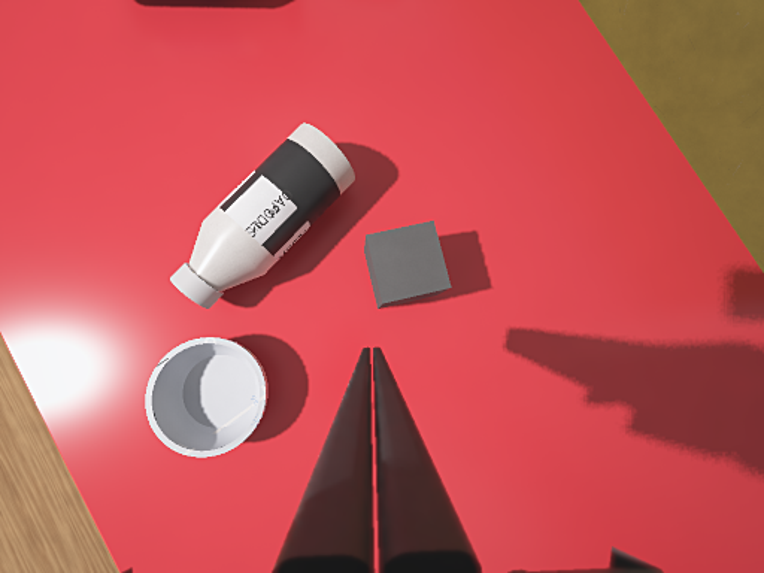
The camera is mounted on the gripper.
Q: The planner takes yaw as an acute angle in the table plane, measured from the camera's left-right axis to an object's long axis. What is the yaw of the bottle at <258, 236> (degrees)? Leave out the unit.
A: 49
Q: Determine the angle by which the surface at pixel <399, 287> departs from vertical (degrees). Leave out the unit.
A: 90
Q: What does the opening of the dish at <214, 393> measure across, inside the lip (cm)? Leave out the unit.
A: 6
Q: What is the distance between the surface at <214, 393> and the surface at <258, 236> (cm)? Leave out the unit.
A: 11
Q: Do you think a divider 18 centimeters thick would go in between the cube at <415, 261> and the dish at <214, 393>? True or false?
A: false
